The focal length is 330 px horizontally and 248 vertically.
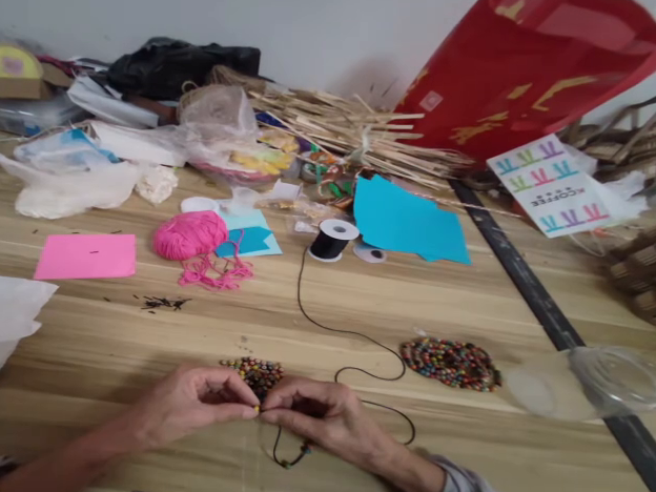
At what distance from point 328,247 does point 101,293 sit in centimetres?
33.9

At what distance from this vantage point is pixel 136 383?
277mm

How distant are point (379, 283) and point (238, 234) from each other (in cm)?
24.3

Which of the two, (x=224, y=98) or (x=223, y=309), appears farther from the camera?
(x=224, y=98)

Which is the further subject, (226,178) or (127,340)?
(226,178)

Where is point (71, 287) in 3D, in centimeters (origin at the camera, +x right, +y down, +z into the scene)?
(-31.6, 6.6, 34.0)

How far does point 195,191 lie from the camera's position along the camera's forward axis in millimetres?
605

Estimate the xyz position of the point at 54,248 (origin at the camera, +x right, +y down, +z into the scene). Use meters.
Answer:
(-0.373, 0.001, 0.380)

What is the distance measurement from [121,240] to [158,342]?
0.23 meters

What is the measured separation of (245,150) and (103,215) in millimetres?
308

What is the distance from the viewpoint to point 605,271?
2.580 ft

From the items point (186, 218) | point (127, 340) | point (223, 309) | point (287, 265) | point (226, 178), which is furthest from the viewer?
point (226, 178)

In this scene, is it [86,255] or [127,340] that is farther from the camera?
[86,255]

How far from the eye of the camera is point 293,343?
38.3 cm

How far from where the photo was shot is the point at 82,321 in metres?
0.31

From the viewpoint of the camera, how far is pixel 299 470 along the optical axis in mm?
270

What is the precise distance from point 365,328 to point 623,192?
2.732 feet

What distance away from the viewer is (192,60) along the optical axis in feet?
2.17

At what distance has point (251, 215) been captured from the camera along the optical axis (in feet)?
1.85

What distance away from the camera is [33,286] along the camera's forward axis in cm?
32.0

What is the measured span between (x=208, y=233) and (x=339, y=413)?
0.32 meters

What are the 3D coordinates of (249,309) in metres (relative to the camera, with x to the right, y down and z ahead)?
(-0.099, 0.108, 0.404)

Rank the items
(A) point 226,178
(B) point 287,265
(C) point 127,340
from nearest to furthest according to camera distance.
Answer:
(C) point 127,340
(B) point 287,265
(A) point 226,178
